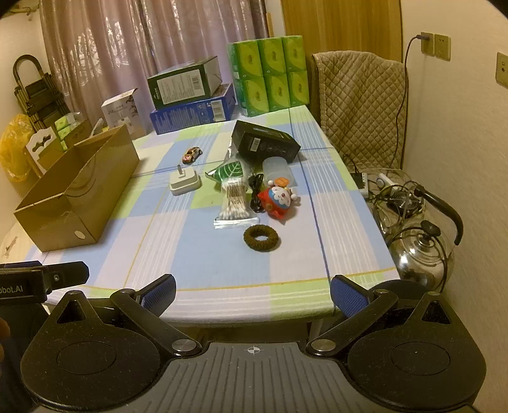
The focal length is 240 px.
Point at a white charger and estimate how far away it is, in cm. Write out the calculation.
Position in the image: (184, 183)
Edges: (169, 183), (197, 173)
Apparent size = √((197 - 169)² + (183 - 173)²) = 30 px
True size ≈ 6.2 cm
Distance = focal length × true size / apparent size = 240 × 6.2 / 30 = 49.6 cm
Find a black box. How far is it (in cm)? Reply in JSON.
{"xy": [265, 143], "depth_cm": 45.7}
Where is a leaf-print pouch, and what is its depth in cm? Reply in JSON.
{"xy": [230, 170], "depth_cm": 45.3}
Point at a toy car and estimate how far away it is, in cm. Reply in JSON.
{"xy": [192, 155], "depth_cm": 57.3}
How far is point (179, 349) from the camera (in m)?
0.054
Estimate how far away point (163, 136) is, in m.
0.755
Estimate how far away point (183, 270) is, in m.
0.329
